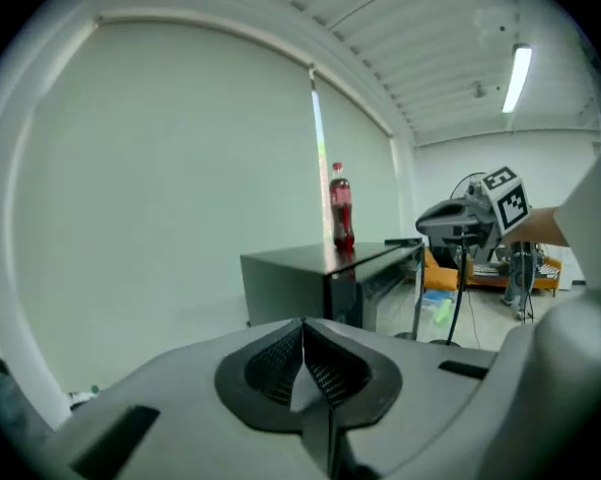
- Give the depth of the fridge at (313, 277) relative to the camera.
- 19.0 centimeters
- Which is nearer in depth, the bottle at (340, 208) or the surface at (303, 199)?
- The bottle at (340, 208)
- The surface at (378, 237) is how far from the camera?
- 158.2 centimeters
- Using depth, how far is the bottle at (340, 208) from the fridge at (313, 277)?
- 27.6 centimeters
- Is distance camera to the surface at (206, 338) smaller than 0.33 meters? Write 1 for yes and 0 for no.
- 0
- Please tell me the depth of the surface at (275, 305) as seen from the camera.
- 27.3 centimeters
